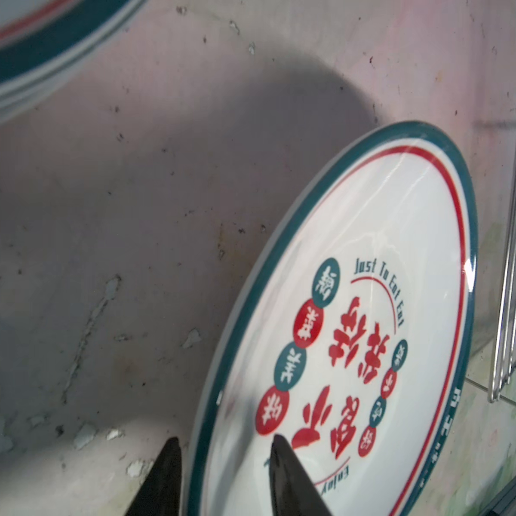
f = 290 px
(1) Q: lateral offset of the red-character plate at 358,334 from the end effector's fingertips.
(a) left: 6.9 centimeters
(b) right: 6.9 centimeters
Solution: b
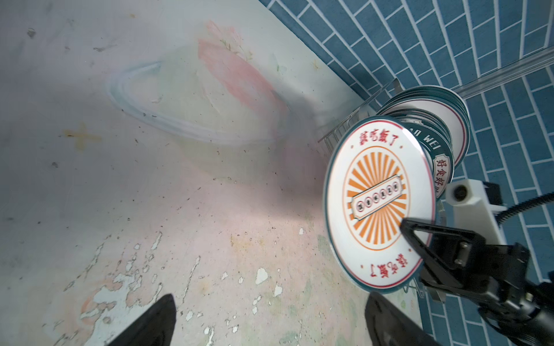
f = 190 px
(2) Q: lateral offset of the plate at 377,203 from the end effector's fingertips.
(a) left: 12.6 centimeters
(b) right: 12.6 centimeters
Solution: b
